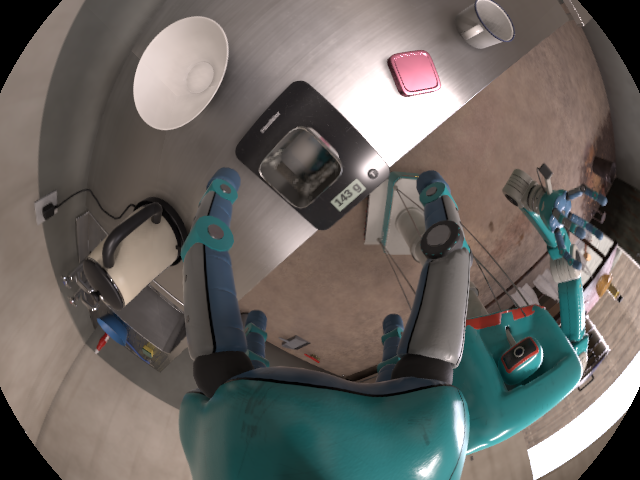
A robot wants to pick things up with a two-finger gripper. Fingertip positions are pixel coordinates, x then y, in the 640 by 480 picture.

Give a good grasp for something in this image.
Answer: [[399, 51], [425, 97]]

